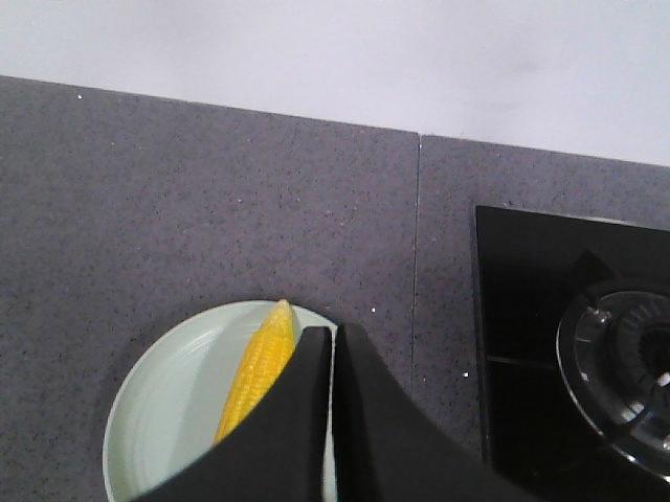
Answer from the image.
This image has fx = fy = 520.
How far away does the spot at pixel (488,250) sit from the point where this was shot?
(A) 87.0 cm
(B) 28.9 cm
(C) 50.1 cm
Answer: C
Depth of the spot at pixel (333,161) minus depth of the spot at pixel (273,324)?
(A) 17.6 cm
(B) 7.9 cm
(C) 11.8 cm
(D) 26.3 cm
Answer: A
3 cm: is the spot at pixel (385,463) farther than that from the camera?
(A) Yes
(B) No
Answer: A
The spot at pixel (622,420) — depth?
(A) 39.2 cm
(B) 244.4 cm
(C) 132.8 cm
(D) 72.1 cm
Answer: A
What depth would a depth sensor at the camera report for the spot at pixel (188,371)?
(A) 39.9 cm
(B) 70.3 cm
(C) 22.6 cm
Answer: A
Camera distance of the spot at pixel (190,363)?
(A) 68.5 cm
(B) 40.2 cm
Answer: B
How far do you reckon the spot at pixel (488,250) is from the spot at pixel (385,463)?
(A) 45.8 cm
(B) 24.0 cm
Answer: A
